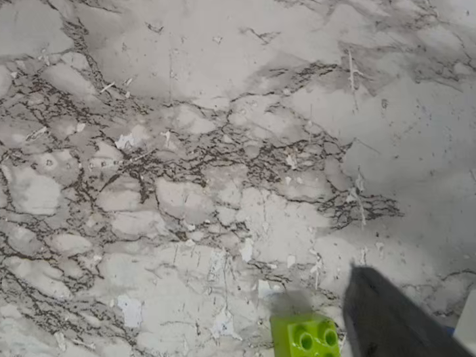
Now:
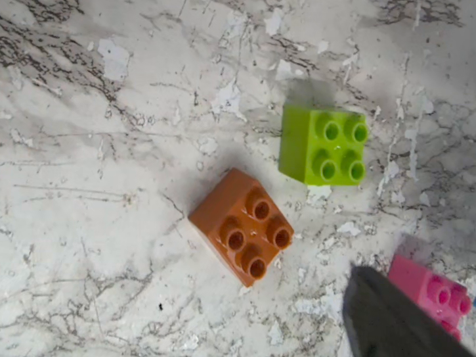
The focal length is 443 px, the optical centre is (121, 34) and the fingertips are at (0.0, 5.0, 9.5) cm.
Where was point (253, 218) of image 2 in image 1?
out of view
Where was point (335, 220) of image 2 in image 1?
out of view
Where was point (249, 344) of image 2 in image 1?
out of view
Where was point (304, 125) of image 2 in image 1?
[285, 338]
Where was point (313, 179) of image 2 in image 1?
out of view
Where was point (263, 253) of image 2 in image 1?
out of view
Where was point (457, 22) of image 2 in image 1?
[399, 213]
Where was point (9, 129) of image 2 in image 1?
out of view
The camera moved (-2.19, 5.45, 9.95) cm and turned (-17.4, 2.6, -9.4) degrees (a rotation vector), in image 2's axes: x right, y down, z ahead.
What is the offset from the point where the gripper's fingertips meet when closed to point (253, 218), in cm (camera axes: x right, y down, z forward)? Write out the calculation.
Match in image 1: out of view, so can't triangulate
Depth by eye: about 18.9 cm
Right of the camera: about 5.6 cm
Down from the camera: about 7.4 cm
From the fingertips = (right, down, depth) - fingertips = (5.6, 7.4, 18.9) - (0.0, 5.0, 9.5) = (5.6, 2.4, 9.4) cm
Between the fingers? no
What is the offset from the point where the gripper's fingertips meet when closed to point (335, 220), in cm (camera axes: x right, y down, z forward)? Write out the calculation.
Match in image 1: out of view, so can't triangulate
Depth by eye: about 22.8 cm
Right of the camera: about 11.0 cm
Down from the camera: about 9.0 cm
From the fingertips = (right, down, depth) - fingertips = (11.0, 9.0, 22.8) - (0.0, 5.0, 9.5) = (11.0, 4.0, 13.3) cm
Between the fingers? no
